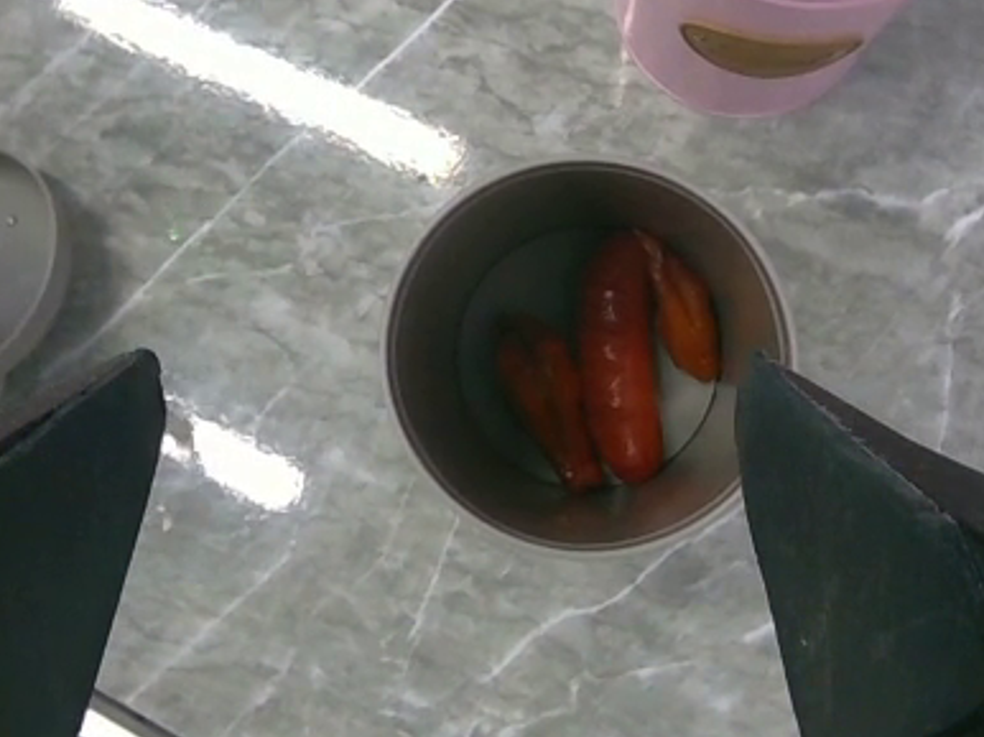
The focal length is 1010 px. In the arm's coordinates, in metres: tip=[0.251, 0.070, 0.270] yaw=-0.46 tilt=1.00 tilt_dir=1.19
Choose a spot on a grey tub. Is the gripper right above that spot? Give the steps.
Grey tub: pixel (401, 360)
Where the gripper would land: (547, 374)
Gap right in the picture ≈ -0.031 m
Gap up in the picture ≈ 0.005 m
Picture right, in the arm's axes = (cos(yaw), sin(yaw)) = (cos(-0.46), sin(-0.46)) = (0.896, -0.444)
Picture up, in the arm's axes = (-sin(yaw), cos(yaw)) = (0.444, 0.896)
Move = gap right × picture right + gap up × picture up = -0.031 × (0.896, -0.444) + 0.005 × (0.444, 0.896) = (-0.026, 0.018) m
Goal = tip + move = (0.251, 0.070) + (-0.026, 0.018) = (0.225, 0.088) m
Length of the move = √((-0.026)² + 0.018²) = 0.032 m
Lined up (within 0.02 m)? 0.032 ≥ 0.02, so no
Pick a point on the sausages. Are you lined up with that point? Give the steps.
Sausages: pixel (618, 360)
Where the gripper would land: (547, 374)
Gap right in the picture ≈ 0.026 m
Gap up in the picture ≈ 0.005 m
Picture right, in the arm's axes = (cos(yaw), sin(yaw)) = (cos(-0.46), sin(-0.46)) = (0.896, -0.444)
Picture up, in the arm's axes = (-sin(yaw), cos(yaw)) = (0.444, 0.896)
Move = gap right × picture right + gap up × picture up = 0.026 × (0.896, -0.444) + 0.005 × (0.444, 0.896) = (0.026, -0.007) m
Goal = tip + move = (0.251, 0.070) + (0.026, -0.007) = (0.277, 0.063) m
Length of the move = √(0.026² + (-0.007)²) = 0.027 m
Lined up (within 0.02 m)? 0.027 ≥ 0.02, so no
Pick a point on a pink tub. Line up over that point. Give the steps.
Pink tub: pixel (817, 6)
Where the gripper would land: (547, 374)
Gap right in the picture ≈ 0.083 m
Gap up in the picture ≈ 0.101 m
Picture right, in the arm's axes = (cos(yaw), sin(yaw)) = (cos(-0.46), sin(-0.46)) = (0.896, -0.444)
Picture up, in the arm's axes = (-sin(yaw), cos(yaw)) = (0.444, 0.896)
Move = gap right × picture right + gap up × picture up = 0.083 × (0.896, -0.444) + 0.101 × (0.444, 0.896) = (0.119, 0.054) m
Goal = tip + move = (0.251, 0.070) + (0.119, 0.054) = (0.370, 0.124) m
Length of the move = √(0.119² + 0.054²) = 0.131 m
Lined up to begin with (within 0.02 m)? 0.131 ≥ 0.02, so no
